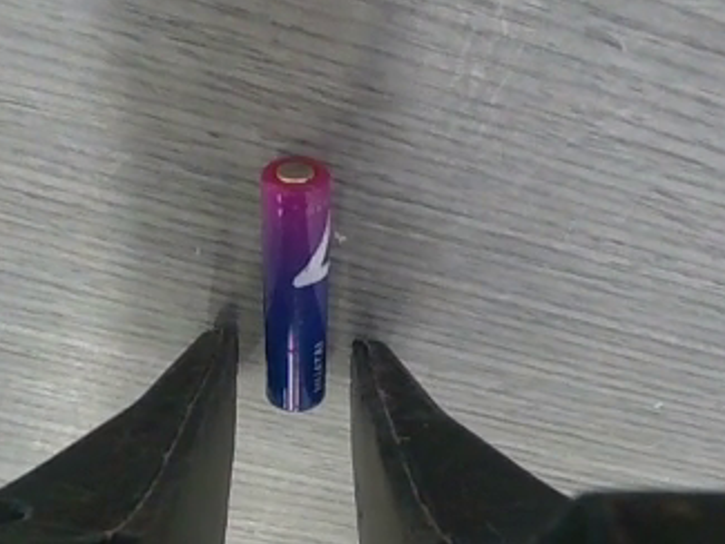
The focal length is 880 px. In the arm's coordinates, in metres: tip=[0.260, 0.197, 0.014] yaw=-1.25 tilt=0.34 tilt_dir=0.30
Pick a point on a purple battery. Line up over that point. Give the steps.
Purple battery: pixel (295, 183)
Spot straight below the gripper: (290, 349)
Gap right in the image ≈ 0.001 m
Gap up in the image ≈ 0.034 m
Image right, in the arm's axes = (cos(yaw), sin(yaw)) = (cos(-1.25), sin(-1.25)) = (0.315, -0.949)
Image up, in the arm's axes = (-sin(yaw), cos(yaw)) = (0.949, 0.315)
Move = gap right × image right + gap up × image up = 0.001 × (0.315, -0.949) + 0.034 × (0.949, 0.315) = (0.033, 0.010) m
Goal = tip + move = (0.260, 0.197) + (0.033, 0.010) = (0.293, 0.207) m
Distance to move = √(0.033² + 0.010²) = 0.034 m
Lined up already (within 0.02 m)? 0.034 ≥ 0.02, so no
